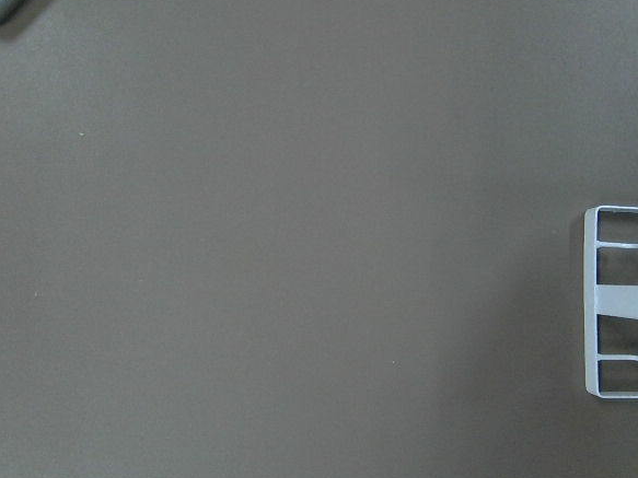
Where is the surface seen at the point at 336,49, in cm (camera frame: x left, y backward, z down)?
(-1.3, -37.1, -13.7)

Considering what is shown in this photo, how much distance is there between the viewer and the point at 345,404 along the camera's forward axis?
0.349 meters

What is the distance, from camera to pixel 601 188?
0.367 meters

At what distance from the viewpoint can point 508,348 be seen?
0.355 meters

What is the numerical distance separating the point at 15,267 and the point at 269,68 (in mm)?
226

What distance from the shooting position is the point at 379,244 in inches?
14.15

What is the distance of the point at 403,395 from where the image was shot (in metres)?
0.350

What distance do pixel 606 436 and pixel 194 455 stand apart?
28.5 centimetres

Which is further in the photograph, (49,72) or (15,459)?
(49,72)

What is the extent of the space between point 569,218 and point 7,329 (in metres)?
0.401

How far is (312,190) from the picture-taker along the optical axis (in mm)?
361

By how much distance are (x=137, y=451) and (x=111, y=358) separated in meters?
0.066

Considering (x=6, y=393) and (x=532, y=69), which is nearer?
(x=6, y=393)

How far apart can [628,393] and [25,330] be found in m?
0.419

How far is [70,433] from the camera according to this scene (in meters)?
0.342

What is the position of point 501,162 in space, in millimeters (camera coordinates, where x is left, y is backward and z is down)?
(-131, -367, -55)

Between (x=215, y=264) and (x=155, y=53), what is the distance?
0.518ft

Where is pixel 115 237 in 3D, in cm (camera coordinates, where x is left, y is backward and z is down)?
(14.2, -35.4, -0.1)

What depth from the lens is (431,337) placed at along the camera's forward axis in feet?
1.164

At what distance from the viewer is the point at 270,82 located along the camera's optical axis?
36.7 cm

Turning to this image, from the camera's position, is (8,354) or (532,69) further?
(532,69)
